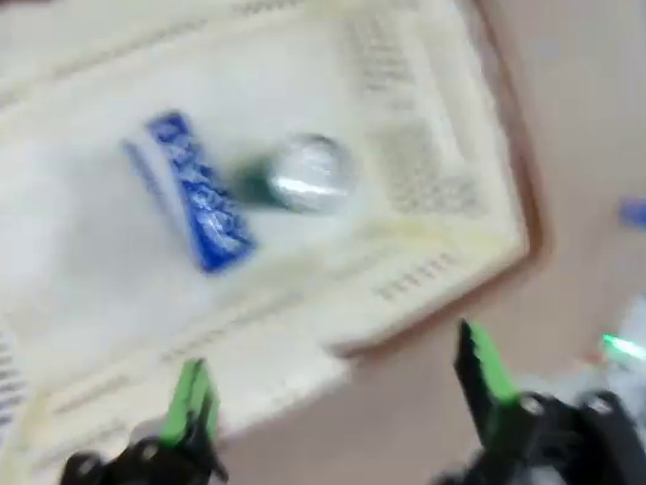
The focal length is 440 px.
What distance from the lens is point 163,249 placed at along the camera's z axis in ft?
1.204

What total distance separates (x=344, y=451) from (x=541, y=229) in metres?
0.330

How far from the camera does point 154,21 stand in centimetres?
25.6

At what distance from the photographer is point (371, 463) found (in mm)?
473

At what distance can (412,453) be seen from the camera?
0.494 meters

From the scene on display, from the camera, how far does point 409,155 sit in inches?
13.97

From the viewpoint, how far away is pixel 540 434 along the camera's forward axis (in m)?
0.089

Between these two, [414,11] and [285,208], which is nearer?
[414,11]

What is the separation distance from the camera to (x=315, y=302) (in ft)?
1.047

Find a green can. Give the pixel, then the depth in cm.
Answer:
(299, 174), 27.3 cm

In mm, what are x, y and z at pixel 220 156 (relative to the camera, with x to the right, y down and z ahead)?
(-91, -76, 381)

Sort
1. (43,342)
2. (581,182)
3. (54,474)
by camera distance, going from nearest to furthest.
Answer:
(54,474) → (43,342) → (581,182)

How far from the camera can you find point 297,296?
355 mm

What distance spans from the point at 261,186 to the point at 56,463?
0.283 m

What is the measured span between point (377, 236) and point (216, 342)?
0.189 meters

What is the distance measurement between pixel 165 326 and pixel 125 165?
0.146 meters

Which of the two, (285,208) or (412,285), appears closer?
(412,285)

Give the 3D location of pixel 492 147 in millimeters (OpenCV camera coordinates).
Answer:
(107, -60, 262)
